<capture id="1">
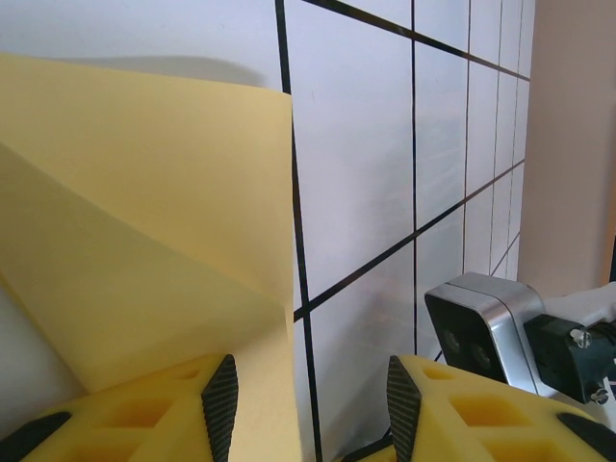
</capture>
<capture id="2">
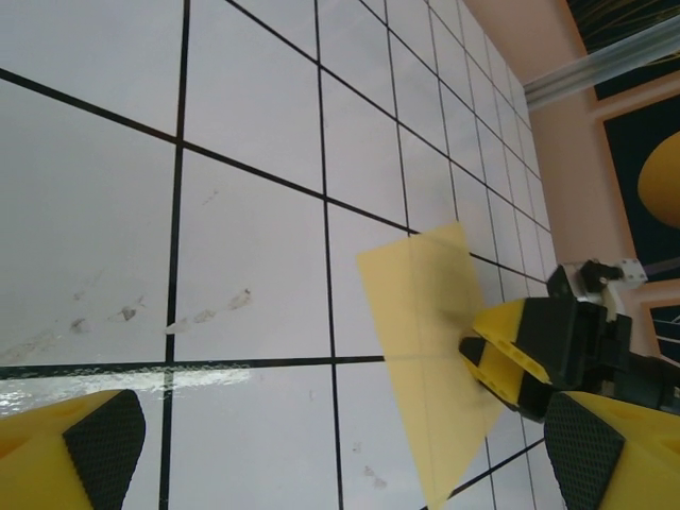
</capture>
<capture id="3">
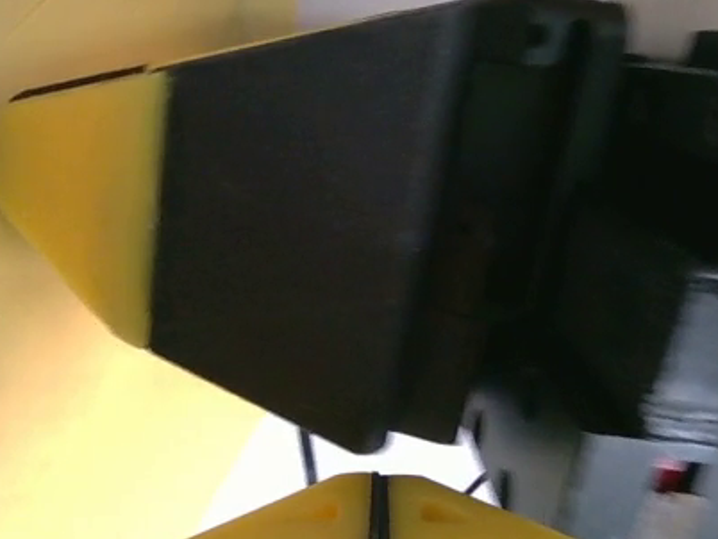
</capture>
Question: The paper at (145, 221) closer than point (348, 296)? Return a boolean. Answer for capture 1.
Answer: true

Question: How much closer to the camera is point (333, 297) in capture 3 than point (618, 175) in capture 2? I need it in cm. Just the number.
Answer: 65.2

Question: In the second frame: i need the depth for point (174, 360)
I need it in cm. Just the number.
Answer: 16.9

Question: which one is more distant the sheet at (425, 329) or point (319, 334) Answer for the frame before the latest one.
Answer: sheet at (425, 329)

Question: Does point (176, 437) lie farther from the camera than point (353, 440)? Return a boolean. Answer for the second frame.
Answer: false

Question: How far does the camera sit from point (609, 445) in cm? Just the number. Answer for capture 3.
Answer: 7.4

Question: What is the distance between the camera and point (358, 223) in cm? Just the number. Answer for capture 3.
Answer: 8.2

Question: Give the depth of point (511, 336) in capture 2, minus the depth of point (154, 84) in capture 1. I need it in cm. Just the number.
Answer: 20.7

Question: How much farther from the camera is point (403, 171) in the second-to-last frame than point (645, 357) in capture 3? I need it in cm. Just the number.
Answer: 28.2

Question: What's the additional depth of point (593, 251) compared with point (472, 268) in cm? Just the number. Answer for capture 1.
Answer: 21.9

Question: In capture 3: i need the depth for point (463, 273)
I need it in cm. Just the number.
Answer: 8.8

